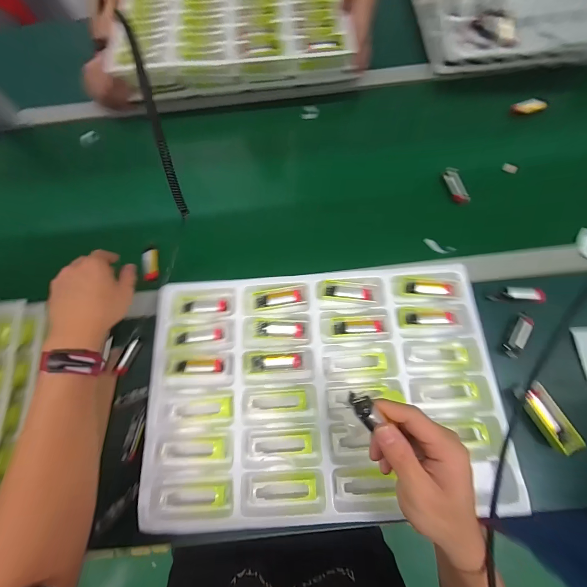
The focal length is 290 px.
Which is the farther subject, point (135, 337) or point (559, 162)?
point (559, 162)

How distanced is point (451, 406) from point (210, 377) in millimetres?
322

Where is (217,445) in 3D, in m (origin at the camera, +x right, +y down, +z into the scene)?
(-0.096, 0.192, 0.370)

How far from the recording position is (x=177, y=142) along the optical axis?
936 millimetres

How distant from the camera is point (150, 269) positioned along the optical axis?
483mm

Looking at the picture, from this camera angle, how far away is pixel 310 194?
3.534 feet

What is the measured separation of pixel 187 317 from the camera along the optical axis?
1.432ft

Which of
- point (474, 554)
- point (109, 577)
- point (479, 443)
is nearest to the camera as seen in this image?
point (474, 554)

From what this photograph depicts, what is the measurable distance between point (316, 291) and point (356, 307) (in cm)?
6.5

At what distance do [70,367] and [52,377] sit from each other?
1.8 centimetres

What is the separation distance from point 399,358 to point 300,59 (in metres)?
0.56

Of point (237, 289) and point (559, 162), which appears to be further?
point (559, 162)

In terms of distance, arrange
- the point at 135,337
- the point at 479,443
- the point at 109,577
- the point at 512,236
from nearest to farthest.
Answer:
the point at 479,443 < the point at 135,337 < the point at 512,236 < the point at 109,577

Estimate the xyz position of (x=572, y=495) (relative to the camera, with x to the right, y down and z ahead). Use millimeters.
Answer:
(403, 292, 423)

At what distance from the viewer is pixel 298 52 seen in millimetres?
542

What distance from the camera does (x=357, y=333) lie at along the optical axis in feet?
1.38

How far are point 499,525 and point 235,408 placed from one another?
60.5 centimetres

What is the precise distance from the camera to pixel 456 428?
1.245ft

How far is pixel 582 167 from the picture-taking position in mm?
504

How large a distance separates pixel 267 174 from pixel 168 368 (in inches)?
33.93

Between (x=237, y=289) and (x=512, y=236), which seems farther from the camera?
(x=512, y=236)

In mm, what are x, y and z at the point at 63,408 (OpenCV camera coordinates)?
(-225, 113, 287)

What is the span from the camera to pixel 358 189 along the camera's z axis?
3.273 feet
